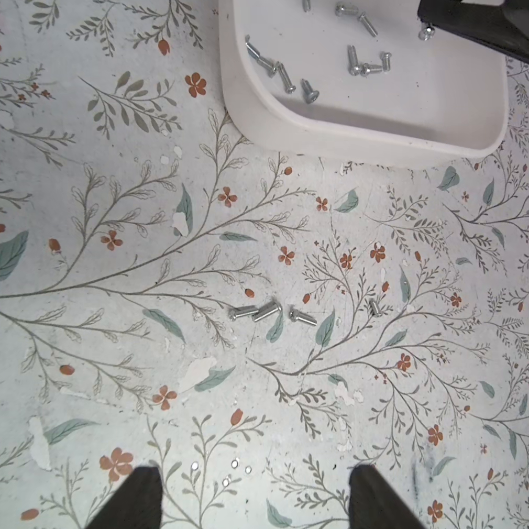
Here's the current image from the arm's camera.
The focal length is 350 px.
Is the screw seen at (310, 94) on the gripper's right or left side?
Right
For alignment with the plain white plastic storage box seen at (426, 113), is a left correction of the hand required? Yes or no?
No
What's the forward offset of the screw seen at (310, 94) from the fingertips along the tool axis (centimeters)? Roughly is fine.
~26 cm
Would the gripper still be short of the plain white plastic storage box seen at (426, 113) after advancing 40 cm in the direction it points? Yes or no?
No
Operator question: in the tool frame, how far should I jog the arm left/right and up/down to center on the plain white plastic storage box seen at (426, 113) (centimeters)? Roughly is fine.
Right: 16 cm and up: 7 cm
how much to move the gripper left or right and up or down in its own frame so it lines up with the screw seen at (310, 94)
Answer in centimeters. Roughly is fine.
Right: 4 cm and up: 9 cm
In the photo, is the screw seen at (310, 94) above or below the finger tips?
Above
